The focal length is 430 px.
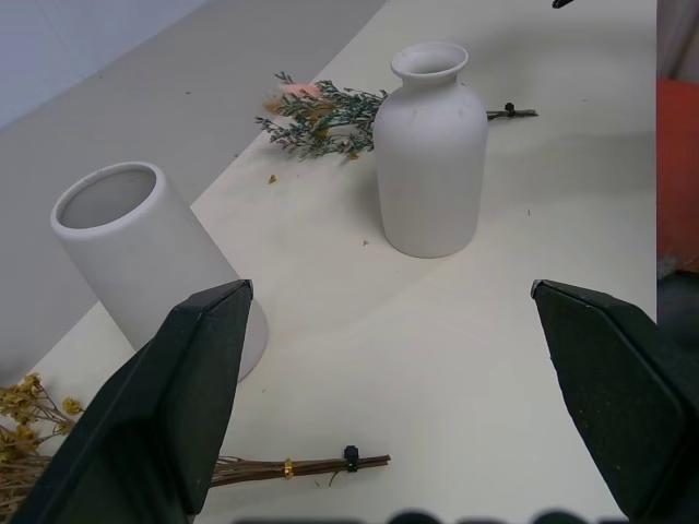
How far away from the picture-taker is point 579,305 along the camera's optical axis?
0.084 meters

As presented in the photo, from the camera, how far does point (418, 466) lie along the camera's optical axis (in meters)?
0.229

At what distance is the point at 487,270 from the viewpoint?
30.4 centimetres

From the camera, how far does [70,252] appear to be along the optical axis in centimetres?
18.8

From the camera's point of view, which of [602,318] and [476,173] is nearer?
[602,318]

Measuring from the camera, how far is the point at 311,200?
383mm

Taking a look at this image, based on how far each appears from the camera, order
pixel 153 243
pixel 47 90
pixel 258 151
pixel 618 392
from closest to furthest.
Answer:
pixel 618 392 < pixel 153 243 < pixel 258 151 < pixel 47 90

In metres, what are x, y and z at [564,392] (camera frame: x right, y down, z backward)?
(0.046, 0.028, -0.092)

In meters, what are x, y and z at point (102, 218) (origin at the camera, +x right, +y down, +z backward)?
(-0.124, -0.023, -0.214)

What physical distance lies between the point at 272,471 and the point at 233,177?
0.285m

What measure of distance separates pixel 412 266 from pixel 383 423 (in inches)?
4.59

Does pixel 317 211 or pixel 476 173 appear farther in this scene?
pixel 317 211

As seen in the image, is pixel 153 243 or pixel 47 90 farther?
pixel 47 90

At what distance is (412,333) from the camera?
0.280 m

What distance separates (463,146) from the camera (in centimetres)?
26.0

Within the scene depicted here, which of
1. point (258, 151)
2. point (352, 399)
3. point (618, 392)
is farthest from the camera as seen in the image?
point (258, 151)

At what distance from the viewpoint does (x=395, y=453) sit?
0.235 m

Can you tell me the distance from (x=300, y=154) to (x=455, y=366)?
0.872ft

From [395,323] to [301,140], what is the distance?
0.238 metres

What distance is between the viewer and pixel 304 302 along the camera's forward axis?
310 mm

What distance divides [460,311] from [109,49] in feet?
2.377

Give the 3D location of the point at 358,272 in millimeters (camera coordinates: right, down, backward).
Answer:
(7, 6, -321)

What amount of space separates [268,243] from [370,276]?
94 millimetres
